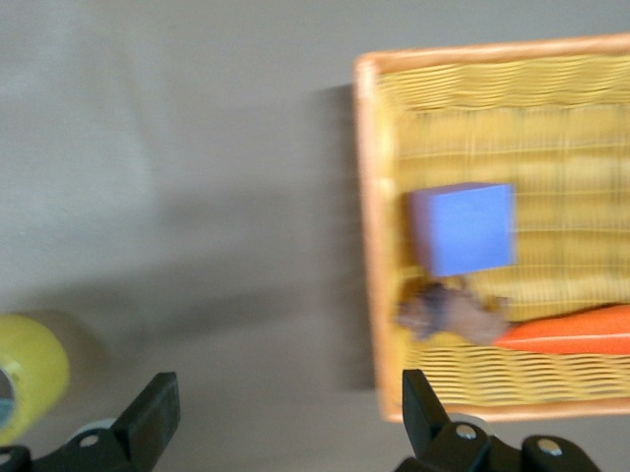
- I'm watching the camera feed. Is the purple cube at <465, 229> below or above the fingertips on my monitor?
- above
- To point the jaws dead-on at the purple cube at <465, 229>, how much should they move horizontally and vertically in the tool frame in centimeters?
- right: 12.1 centimetres, then up: 5.2 centimetres
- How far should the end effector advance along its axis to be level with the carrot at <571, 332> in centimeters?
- around 16.3 centimetres
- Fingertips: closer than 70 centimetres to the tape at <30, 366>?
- yes
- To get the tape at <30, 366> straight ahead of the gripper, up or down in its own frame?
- down
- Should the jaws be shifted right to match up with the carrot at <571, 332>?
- yes
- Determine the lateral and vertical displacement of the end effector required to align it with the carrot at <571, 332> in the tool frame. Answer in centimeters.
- right: 23.7 centimetres, then down: 4.4 centimetres
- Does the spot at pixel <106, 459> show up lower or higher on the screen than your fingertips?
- lower
